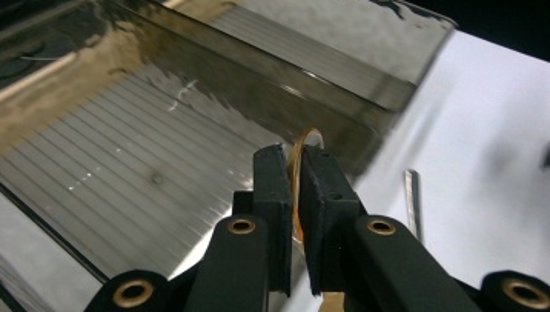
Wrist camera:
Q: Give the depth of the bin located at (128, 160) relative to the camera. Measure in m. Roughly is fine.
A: Roughly 0.26 m
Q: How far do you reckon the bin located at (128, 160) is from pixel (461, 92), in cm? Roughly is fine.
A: Roughly 34 cm
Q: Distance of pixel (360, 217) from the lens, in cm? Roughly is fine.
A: Roughly 8 cm
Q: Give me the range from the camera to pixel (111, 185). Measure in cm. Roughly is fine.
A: Roughly 24 cm
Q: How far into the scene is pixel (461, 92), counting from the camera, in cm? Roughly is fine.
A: Roughly 36 cm
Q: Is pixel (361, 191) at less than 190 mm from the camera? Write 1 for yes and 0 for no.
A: 0
